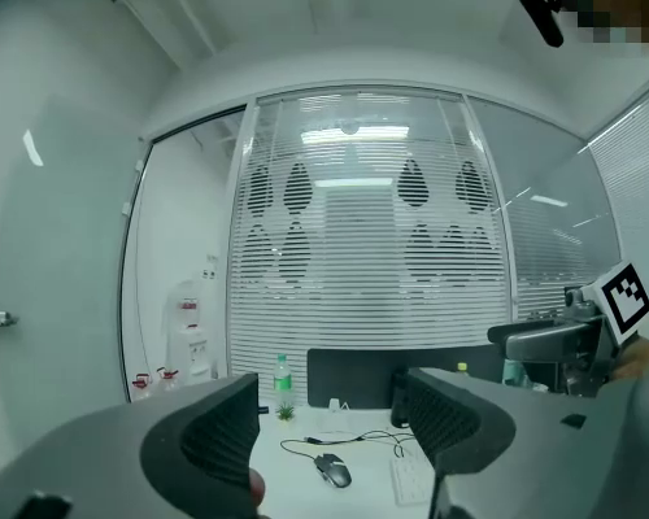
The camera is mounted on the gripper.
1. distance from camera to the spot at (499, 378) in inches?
~20.9 in
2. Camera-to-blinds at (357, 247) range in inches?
~31.5 in
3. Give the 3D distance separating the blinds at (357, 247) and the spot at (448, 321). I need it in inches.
~18.9 in
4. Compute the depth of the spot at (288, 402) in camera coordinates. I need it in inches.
~21.9 in
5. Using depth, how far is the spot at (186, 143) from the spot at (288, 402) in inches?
~88.7 in
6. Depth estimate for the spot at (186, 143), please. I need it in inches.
~61.1 in
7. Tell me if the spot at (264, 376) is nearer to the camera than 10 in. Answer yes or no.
no
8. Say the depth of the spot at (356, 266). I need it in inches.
~30.8 in
